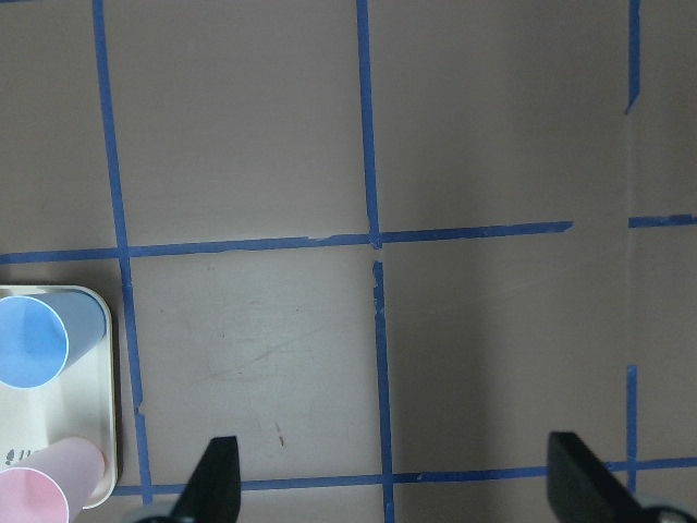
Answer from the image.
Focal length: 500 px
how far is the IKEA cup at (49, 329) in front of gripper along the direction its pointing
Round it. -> About 0.31 meters.
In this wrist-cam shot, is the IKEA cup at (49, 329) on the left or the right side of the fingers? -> Left.
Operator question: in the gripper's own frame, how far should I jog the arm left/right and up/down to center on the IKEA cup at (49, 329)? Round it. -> 0.30 meters to the left, 0.04 meters down.
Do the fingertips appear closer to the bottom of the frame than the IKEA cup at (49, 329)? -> Yes.
